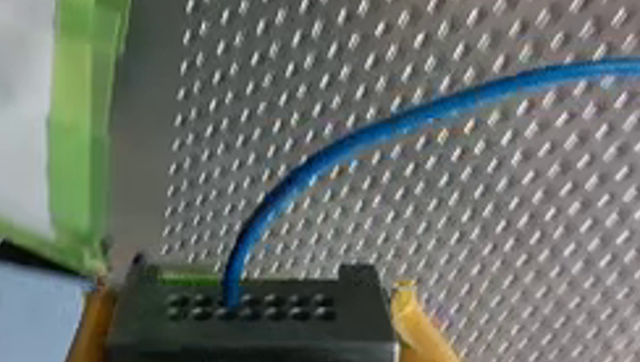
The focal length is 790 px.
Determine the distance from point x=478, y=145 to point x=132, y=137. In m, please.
Roughly 0.213 meters.

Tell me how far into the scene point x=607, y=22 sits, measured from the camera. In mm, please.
The camera is 378 millimeters from point x=607, y=22.

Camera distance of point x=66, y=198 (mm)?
Around 554 millimeters.

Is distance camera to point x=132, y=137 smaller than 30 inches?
Yes.

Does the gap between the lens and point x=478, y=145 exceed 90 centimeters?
No.

